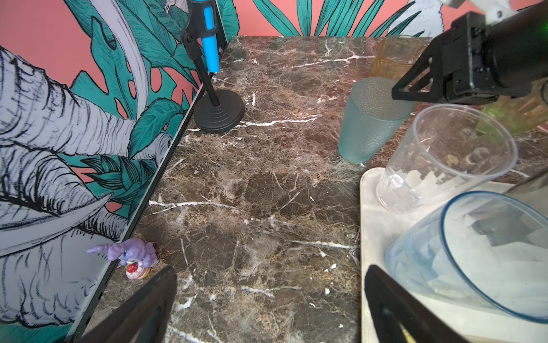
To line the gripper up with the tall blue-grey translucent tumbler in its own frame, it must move 0.032 m up.
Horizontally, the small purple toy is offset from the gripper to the left.
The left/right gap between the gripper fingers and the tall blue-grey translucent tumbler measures 0.141 m right.
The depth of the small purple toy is 0.262 m.
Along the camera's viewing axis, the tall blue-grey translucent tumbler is 0.246 m out.
